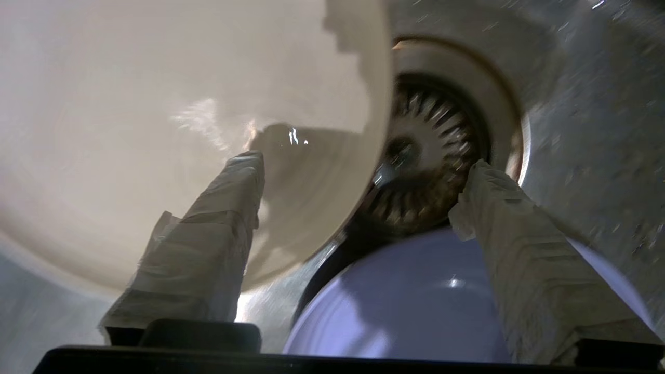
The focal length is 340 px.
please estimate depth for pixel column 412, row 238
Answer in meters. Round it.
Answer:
It's 0.17 m away.
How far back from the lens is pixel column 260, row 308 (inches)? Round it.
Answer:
7 in from the camera.
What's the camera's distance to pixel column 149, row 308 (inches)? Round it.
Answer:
Depth: 3 in.
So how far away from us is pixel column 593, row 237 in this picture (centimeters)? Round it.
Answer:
15 cm, roughly.
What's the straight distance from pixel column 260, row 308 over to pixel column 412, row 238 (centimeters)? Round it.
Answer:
Straight line: 9 cm.
